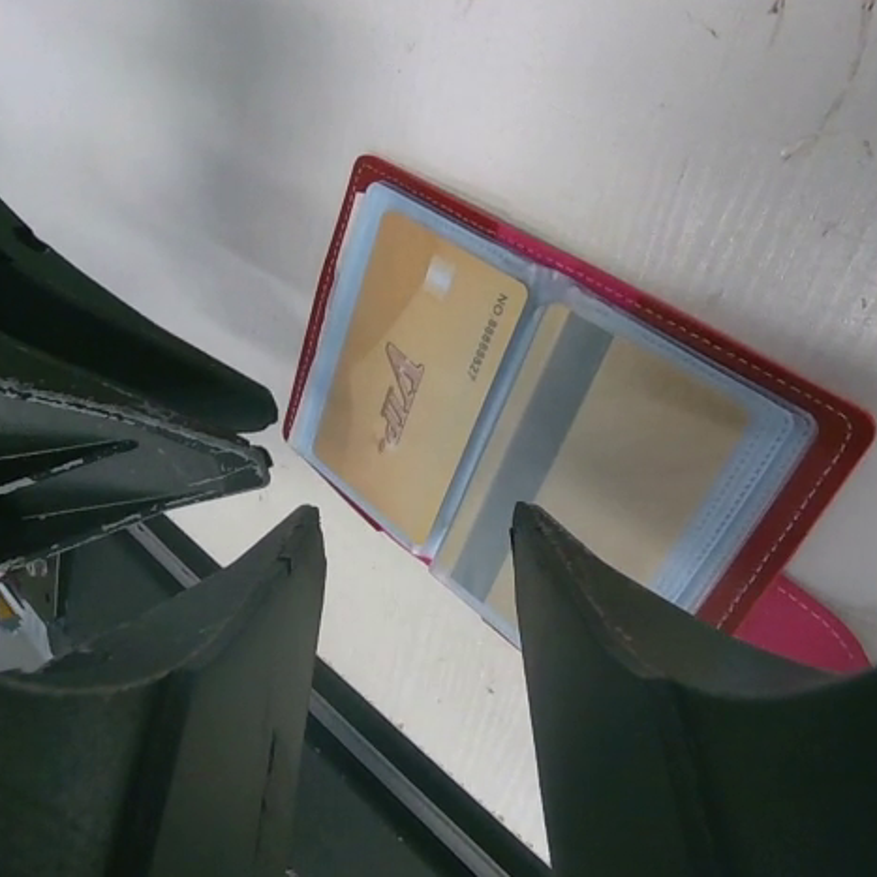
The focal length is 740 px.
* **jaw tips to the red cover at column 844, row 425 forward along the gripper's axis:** 0.015 metres
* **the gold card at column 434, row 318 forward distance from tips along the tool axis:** 0.074 metres
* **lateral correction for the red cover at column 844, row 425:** right
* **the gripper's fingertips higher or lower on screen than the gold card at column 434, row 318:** lower
